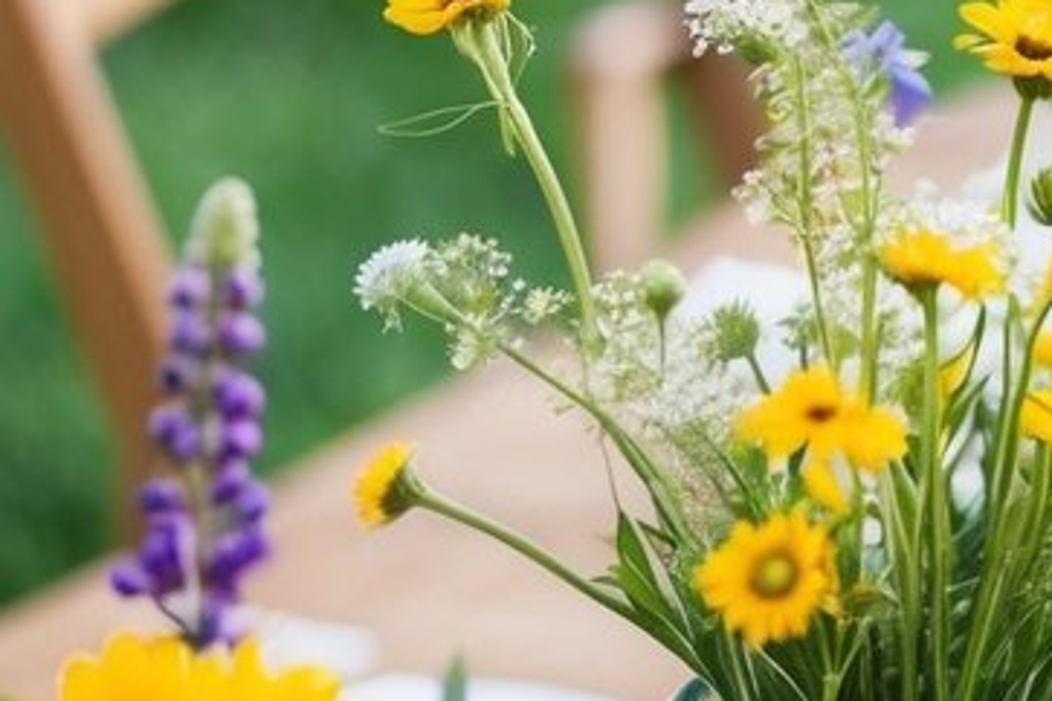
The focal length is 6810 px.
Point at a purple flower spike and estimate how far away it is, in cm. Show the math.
Location: (207, 433)
Edges: (189, 638), (227, 183)
Span in pixels = √((227 - 189)² + (638 - 183)²) = 457 px
Real span ≈ 7.4 cm
Distance from the camera = focal length · real span / span in pixels = 6810 · 7.4 / 457 = 110.3 cm
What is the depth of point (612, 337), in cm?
112.4
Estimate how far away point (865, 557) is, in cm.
112.6
